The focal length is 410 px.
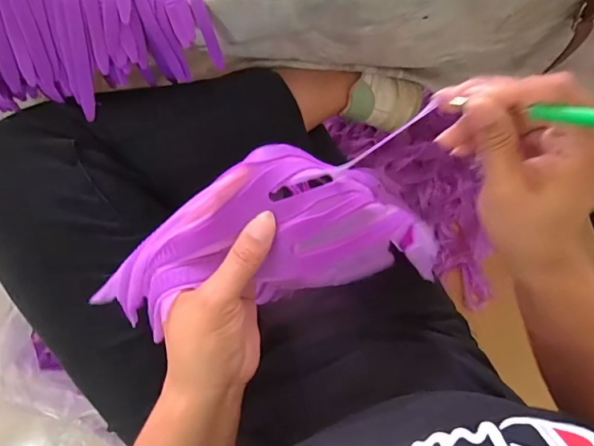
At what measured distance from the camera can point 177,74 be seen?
41.2cm

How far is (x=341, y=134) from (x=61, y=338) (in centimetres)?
62.4

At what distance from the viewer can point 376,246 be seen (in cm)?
28.2

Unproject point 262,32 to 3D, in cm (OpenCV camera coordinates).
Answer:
(-3.6, -19.9, 43.2)

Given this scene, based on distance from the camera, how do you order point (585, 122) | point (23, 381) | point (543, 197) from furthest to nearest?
point (23, 381) > point (543, 197) > point (585, 122)

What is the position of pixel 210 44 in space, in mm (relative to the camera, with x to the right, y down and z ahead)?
(-83, -171, 396)

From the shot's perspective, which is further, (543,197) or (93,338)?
(93,338)

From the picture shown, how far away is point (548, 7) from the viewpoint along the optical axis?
42.8cm

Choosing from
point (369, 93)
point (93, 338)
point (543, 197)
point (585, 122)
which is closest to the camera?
point (585, 122)

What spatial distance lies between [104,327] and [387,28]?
1.375 ft

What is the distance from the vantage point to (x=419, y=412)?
0.253 m

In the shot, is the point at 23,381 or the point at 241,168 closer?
the point at 241,168

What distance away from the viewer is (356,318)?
36.4cm

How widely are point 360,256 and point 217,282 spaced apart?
9.8 centimetres

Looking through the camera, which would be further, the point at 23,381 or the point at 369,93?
the point at 23,381

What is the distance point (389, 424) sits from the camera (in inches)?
9.81

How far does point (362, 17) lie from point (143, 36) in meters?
0.208

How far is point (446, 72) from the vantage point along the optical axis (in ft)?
1.836

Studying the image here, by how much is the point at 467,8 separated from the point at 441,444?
39.6 cm

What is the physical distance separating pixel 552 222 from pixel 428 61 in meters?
0.332

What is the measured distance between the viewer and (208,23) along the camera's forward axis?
38.4cm

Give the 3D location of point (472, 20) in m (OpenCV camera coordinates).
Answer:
(0.185, -0.212, 0.434)

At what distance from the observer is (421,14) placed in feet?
1.367
